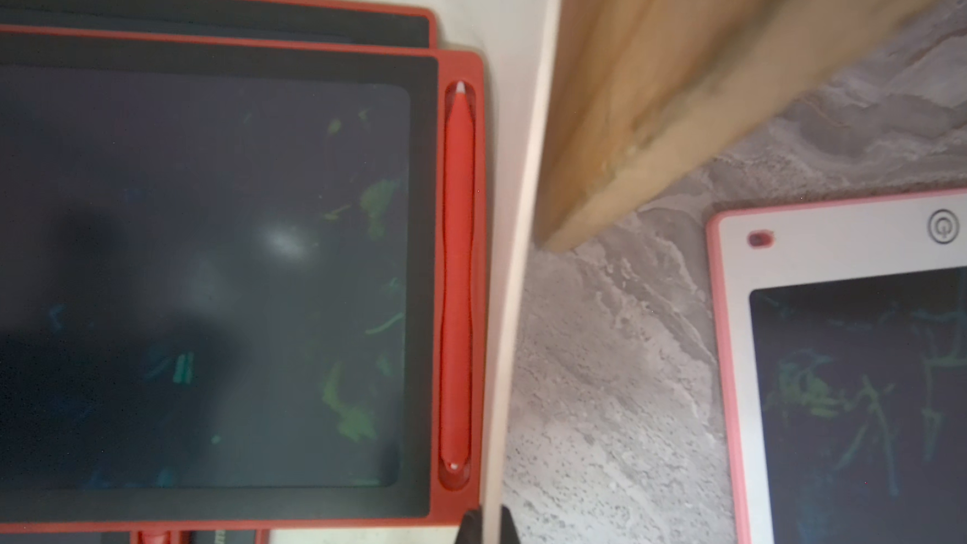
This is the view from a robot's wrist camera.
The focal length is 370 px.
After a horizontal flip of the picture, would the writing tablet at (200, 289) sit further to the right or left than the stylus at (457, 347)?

right

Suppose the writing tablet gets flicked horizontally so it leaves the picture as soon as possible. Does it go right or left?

left

